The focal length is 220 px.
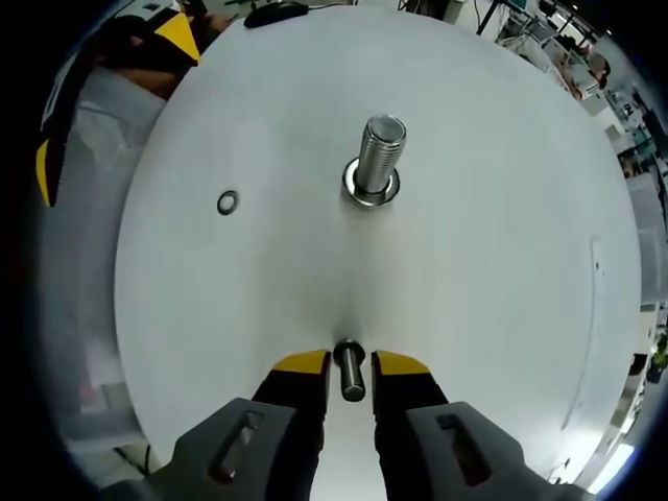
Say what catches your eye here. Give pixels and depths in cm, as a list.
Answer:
- small bolt (350, 370): 10.1 cm
- large bolt (376, 157): 9.4 cm

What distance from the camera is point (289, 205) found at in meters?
0.144

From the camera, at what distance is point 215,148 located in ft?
0.495

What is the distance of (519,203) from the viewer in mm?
149

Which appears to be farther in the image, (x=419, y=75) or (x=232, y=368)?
(x=419, y=75)

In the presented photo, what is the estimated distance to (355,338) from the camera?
0.436 ft

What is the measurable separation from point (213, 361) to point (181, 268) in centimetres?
7.4

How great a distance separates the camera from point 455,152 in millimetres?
153

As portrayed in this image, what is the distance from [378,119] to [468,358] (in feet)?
0.534

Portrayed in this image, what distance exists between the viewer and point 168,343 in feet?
0.423

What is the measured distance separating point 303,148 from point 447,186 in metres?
0.112

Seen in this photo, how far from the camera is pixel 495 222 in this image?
14.5 cm

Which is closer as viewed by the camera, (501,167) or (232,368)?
(232,368)

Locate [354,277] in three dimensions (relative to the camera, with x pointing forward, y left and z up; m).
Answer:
(0.138, -0.008, -0.014)

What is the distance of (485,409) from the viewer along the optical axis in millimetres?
124

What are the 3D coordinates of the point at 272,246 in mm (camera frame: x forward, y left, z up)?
(140, 45, 6)

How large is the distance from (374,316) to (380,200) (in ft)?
0.235
